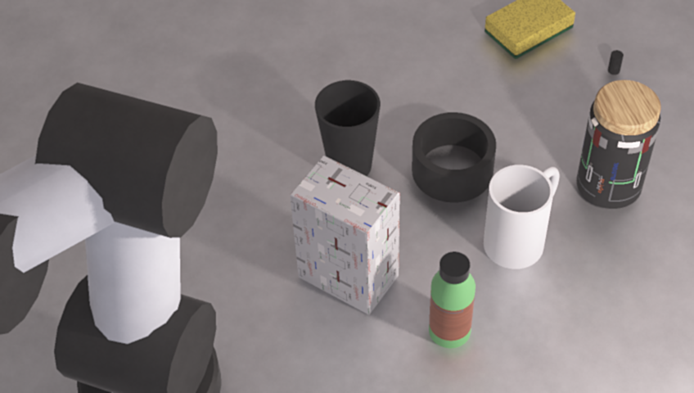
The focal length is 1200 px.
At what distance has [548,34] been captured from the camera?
150.8 centimetres

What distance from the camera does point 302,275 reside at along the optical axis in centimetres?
130.1

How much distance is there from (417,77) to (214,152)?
19.28 inches

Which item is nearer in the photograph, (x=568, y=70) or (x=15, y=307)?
(x=15, y=307)

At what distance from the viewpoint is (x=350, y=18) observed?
1.55m

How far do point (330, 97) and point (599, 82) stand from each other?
0.35 m

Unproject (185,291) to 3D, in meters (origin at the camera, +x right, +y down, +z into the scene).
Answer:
(-0.175, 0.103, 1.303)

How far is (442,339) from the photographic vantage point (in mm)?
1241

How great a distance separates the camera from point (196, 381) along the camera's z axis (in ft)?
3.85

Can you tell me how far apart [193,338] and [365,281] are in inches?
7.72

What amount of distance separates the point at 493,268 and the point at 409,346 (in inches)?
5.32

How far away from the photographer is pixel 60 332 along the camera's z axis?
44.02 inches

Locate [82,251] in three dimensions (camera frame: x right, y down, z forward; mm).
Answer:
(-295, 61, 1339)

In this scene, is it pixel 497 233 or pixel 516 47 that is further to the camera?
pixel 516 47

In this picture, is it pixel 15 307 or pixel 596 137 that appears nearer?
pixel 15 307

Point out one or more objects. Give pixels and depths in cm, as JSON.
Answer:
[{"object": "cap", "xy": [615, 62], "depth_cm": 146.4}]

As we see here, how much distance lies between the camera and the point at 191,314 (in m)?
1.11

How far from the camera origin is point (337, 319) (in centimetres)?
127.6
